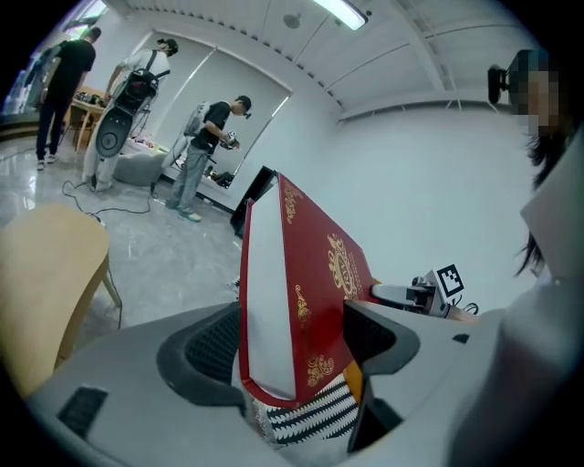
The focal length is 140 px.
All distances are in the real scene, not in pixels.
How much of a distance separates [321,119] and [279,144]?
92.9cm

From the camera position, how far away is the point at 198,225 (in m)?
1.495

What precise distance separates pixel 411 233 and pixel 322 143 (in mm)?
2243

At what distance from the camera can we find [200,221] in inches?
62.30

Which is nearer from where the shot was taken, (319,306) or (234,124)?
(319,306)

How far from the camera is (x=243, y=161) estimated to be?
210.6 centimetres

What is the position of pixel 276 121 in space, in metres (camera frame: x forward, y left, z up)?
(1.922, 0.267, 1.935)

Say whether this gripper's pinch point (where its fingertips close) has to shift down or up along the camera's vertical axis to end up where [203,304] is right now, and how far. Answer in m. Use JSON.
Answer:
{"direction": "down", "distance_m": 0.416}

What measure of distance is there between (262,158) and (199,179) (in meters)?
1.186

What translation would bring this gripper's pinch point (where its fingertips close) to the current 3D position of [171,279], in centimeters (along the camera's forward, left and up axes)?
(65.4, 85.9, -25.3)

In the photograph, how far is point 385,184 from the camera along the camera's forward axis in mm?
1066

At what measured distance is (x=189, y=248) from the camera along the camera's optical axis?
1118 mm

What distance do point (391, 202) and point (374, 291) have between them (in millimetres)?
1108

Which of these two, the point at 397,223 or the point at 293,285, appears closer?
the point at 293,285

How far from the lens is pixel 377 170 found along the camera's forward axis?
118.6 cm

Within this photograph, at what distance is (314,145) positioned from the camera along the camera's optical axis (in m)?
2.206

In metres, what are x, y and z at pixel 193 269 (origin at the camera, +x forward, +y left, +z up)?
(0.978, 0.805, -0.275)

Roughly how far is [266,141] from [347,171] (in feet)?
4.726

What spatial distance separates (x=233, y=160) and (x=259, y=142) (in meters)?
0.550

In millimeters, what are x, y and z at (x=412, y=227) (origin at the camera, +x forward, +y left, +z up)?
(767, -831, 60)

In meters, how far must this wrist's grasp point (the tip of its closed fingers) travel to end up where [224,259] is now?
1.426

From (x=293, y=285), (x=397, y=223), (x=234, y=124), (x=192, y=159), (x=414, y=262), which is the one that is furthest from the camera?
(x=234, y=124)

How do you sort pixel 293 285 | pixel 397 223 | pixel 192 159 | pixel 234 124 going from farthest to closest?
pixel 234 124 > pixel 192 159 > pixel 397 223 > pixel 293 285

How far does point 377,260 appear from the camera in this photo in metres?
0.904

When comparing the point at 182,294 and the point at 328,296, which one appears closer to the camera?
the point at 328,296

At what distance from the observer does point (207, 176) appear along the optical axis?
2.102 m

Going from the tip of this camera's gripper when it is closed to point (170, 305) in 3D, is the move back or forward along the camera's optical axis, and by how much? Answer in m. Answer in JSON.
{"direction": "forward", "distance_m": 0.517}
